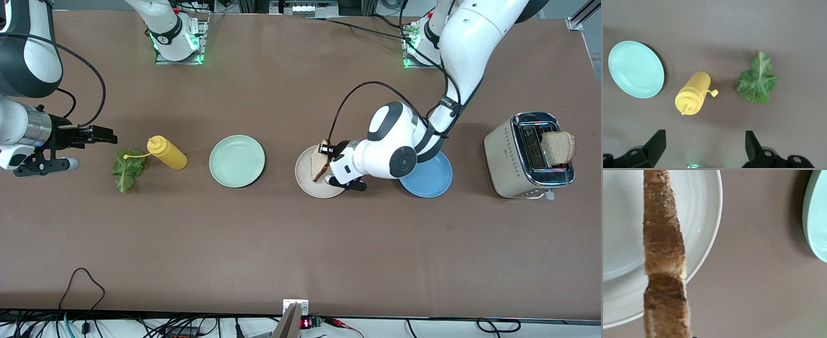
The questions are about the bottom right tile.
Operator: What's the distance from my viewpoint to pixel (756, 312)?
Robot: 42.6 centimetres
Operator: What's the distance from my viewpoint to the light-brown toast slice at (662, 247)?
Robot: 12.5 centimetres
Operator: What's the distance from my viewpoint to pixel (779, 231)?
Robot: 37.1 centimetres
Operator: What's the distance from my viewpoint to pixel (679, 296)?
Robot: 11.8 centimetres
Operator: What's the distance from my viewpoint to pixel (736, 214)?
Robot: 32.3 centimetres
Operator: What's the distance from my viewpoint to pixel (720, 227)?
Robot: 32.0 centimetres
